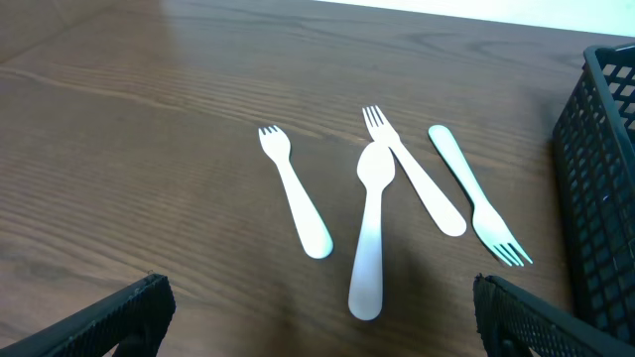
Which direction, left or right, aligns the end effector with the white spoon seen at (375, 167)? right
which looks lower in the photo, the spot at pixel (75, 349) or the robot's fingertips the spot at pixel (75, 349)
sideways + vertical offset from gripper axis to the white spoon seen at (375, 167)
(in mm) right: 51 mm, down: 46 mm
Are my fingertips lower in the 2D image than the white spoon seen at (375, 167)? yes
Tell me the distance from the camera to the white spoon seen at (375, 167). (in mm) about 290 mm
